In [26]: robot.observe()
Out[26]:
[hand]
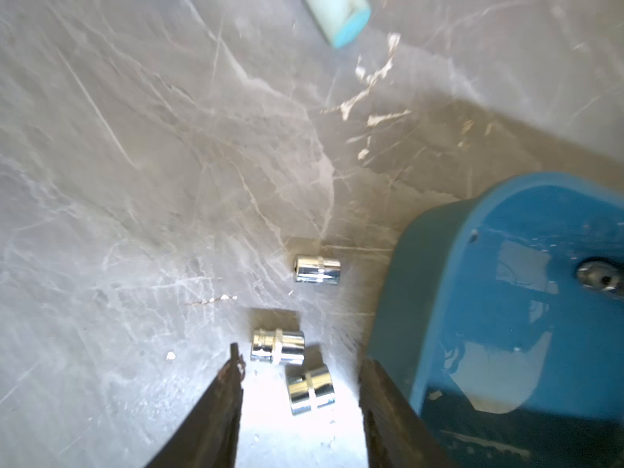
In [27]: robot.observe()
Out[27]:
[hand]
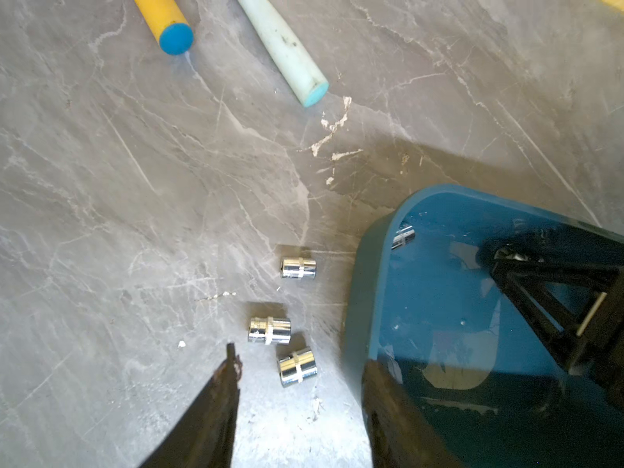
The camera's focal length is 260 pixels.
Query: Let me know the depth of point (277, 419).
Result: About 192mm
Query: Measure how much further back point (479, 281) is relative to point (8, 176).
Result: About 90mm
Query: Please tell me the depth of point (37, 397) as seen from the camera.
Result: About 152mm
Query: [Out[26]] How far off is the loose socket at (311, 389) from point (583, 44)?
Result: About 284mm
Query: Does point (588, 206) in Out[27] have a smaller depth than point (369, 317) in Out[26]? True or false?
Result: False
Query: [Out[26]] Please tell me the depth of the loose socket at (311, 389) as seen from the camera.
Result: About 148mm
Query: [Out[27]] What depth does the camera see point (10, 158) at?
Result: About 154mm
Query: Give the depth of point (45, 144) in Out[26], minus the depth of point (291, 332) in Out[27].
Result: -73mm
